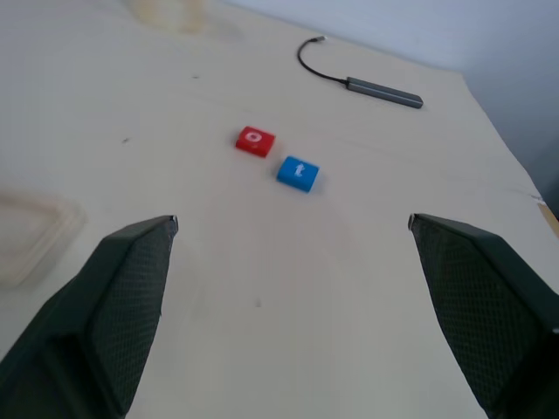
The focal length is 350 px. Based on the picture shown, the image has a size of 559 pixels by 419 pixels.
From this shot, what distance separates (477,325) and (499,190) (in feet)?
1.309

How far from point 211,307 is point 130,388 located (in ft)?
0.481

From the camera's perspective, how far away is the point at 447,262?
0.272ft

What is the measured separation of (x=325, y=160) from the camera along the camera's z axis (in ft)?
1.186

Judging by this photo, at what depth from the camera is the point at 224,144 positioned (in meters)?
0.342

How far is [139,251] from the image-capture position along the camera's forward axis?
7.6 centimetres

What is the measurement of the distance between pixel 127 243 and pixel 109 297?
1.3 centimetres

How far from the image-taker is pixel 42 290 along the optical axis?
0.198 m

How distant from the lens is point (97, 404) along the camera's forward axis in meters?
0.062

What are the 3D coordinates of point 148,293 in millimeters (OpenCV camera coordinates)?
(-29, 20, 80)

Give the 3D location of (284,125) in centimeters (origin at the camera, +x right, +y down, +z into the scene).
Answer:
(1.1, -9.5, 39.0)

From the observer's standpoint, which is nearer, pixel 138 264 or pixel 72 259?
pixel 138 264

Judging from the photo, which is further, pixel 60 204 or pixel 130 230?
pixel 60 204

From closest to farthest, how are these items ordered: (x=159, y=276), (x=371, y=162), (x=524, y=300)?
(x=524, y=300)
(x=159, y=276)
(x=371, y=162)

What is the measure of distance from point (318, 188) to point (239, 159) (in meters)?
0.080

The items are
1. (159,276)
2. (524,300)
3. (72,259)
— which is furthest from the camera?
(72,259)

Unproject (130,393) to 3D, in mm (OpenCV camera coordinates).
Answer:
(-30, 39, 71)

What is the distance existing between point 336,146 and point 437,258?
0.309m

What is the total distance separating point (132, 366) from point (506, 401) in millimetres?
73

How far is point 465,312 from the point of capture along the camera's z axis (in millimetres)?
75

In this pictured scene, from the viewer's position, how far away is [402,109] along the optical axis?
1.649 ft

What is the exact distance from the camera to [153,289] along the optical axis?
0.084 metres

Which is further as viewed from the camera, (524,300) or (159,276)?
(159,276)
